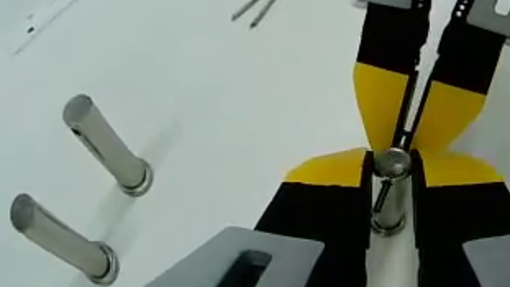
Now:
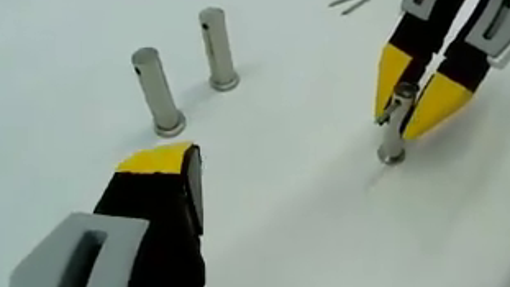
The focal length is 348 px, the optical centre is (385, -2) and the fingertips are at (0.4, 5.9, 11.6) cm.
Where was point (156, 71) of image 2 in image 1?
[42, 222]
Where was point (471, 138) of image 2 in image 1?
[473, 151]
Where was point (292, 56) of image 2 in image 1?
[205, 110]
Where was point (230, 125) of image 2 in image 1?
[162, 240]
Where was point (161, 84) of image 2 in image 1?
[58, 231]
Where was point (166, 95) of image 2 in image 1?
[72, 239]
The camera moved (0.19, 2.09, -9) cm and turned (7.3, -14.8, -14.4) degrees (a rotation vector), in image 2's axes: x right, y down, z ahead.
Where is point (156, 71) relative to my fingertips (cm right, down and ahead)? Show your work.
Match in image 1: (42, 222)
Lens distortion: too large to triangulate
Depth ≈ 18.0 cm
Right of the camera ≈ -14.4 cm
Down from the camera ≈ 4.6 cm
Offset = (right, down, depth) - fingertips = (-14.4, 4.6, 18.0) - (0.4, 5.9, 11.6) = (-14.8, -1.3, 6.4) cm
Would closing now pinch that exact spot? no
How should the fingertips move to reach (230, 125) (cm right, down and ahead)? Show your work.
Match in image 1: (162, 240)
Lens distortion: too large to triangulate
Depth ≈ 22.0 cm
Right of the camera ≈ -11.2 cm
Down from the camera ≈ 9.1 cm
Offset = (right, down, depth) - fingertips = (-11.2, 9.1, 22.0) - (0.4, 5.9, 11.6) = (-11.6, 3.2, 10.4) cm
Would closing now pinch that exact spot? no
